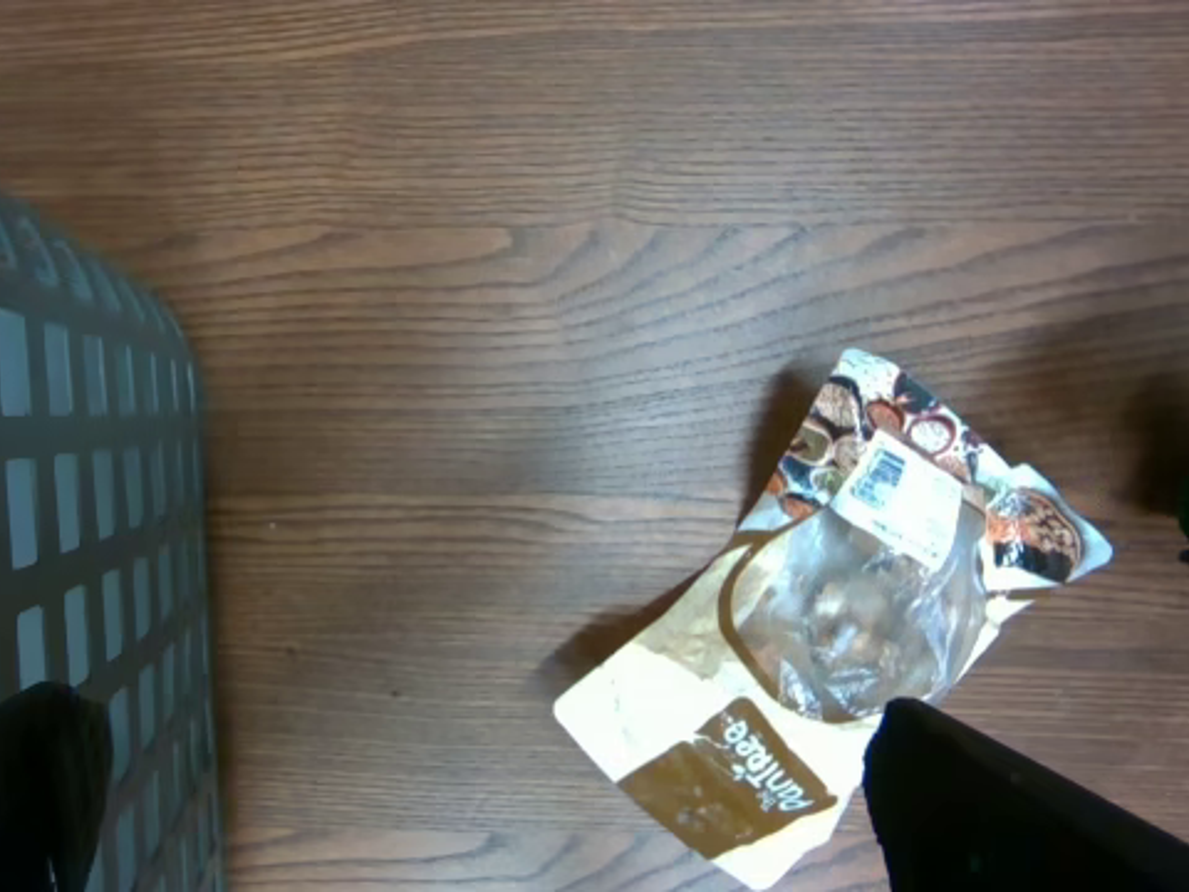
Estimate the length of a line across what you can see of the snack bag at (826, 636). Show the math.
Physical size ≈ 20.8 cm
Opposite edges: (670, 827), (985, 445)
Size in pixels = sqrt((985 - 670)^2 + (827 - 445)^2) = 495 px
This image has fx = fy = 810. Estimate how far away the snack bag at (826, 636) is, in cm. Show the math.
Distance = focal length * physical size / size in pixels = 810 * 20.8 / 495 = 34.0 cm
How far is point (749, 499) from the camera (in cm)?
37.0
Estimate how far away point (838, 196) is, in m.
0.36
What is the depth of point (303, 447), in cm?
37.9
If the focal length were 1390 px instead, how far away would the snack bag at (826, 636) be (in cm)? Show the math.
Distance = focal length * physical size / size in pixels = 1390 * 20.8 / 495 = 58.4 cm
